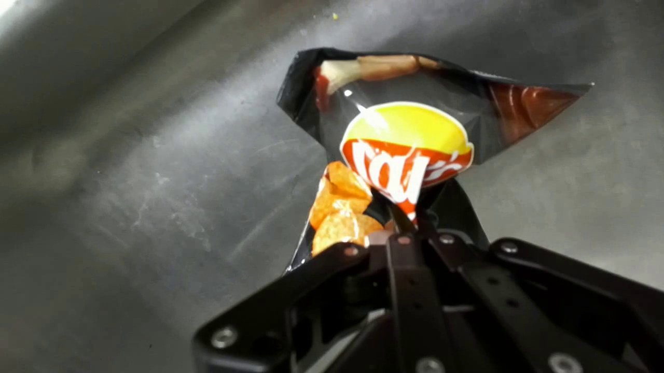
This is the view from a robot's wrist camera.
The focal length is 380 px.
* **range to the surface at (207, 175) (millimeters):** 261
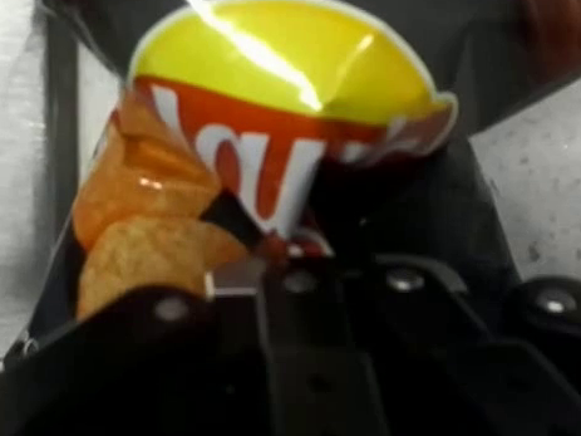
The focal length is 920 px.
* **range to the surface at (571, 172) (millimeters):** 227
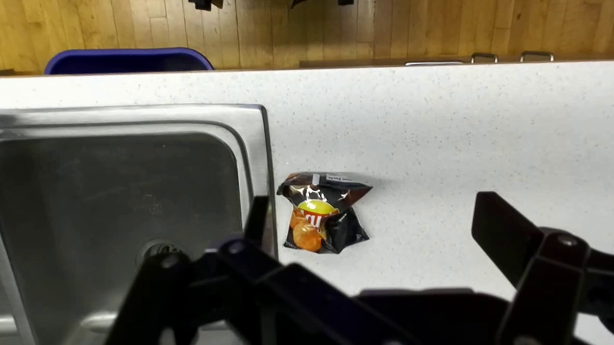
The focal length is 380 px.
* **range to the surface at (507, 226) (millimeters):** 136
